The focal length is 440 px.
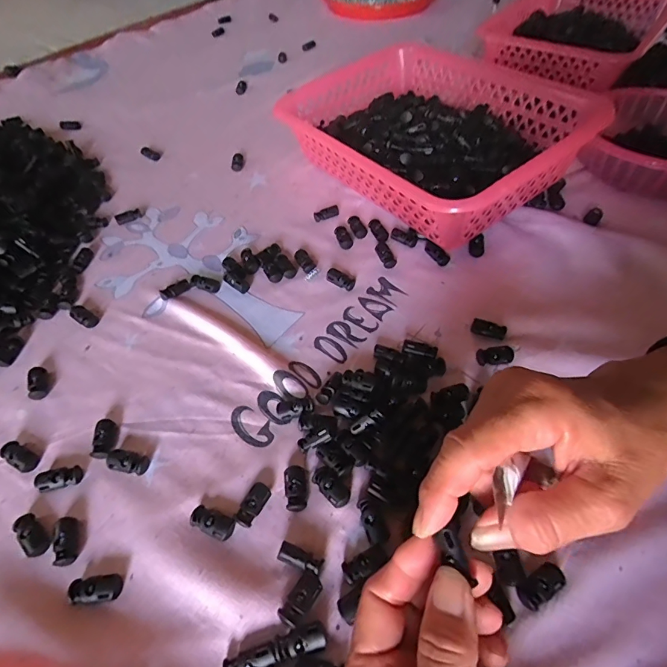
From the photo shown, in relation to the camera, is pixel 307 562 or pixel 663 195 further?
pixel 663 195

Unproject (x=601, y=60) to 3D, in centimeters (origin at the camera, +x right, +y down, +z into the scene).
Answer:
(31.8, -32.4, 51.7)

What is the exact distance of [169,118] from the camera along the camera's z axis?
636 millimetres

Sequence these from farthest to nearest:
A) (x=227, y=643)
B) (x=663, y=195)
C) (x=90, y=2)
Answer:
(x=90, y=2) → (x=663, y=195) → (x=227, y=643)

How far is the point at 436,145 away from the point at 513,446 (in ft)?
1.134

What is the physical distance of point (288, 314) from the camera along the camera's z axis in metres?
0.391

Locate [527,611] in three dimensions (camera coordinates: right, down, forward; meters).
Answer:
(0.108, 0.155, 0.243)

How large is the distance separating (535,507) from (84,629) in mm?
248

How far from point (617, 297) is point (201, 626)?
402 millimetres

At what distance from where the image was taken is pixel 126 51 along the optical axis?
2.561ft

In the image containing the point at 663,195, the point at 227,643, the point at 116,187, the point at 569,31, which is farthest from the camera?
the point at 569,31

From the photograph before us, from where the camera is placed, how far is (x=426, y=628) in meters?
0.177

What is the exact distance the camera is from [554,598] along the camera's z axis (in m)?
0.246

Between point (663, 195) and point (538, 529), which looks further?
point (663, 195)

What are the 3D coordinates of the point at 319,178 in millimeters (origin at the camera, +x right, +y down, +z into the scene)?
(-16, -181, 510)

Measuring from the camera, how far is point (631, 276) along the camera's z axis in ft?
1.291

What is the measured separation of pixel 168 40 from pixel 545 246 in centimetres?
79.7

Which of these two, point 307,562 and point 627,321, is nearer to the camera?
point 307,562

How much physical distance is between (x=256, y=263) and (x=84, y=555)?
27.1 cm

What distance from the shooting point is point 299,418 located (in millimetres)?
319

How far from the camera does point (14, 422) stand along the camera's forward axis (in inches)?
13.10

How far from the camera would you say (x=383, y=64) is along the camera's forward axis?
0.542 metres

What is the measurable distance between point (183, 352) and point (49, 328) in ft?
0.421
